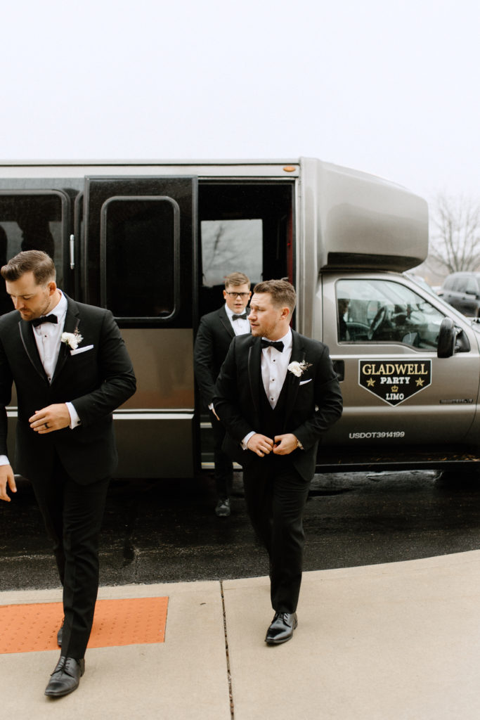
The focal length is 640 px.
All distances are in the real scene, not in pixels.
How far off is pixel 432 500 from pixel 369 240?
2440 millimetres

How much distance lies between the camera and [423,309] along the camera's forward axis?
5.69m

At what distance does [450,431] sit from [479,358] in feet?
2.23

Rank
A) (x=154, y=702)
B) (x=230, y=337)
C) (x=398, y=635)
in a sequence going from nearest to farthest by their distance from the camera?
(x=154, y=702), (x=398, y=635), (x=230, y=337)

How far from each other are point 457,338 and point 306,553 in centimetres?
232

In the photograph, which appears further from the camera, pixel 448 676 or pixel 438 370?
pixel 438 370

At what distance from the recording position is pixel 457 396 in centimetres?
555

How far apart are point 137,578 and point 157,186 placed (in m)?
3.03

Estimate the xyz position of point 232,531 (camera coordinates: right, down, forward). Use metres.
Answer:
(-0.06, 1.38, 5.14)

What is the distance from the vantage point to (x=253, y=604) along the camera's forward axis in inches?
146

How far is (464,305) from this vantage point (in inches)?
714

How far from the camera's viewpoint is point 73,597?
297cm

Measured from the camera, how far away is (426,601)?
3.68 meters

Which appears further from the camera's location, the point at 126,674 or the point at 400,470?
the point at 400,470

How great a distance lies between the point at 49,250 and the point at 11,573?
253cm

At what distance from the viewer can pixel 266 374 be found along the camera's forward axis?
11.2 ft

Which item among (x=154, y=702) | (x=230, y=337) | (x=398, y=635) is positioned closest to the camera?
(x=154, y=702)

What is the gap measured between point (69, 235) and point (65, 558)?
2967mm

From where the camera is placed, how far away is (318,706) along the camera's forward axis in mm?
2762

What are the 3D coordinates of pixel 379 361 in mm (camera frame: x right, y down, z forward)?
(1197, 9, 5492)

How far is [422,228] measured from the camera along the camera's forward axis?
5949 mm

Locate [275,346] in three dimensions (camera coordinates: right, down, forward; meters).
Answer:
(0.18, -0.07, 3.34)

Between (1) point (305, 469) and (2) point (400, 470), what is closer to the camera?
(1) point (305, 469)
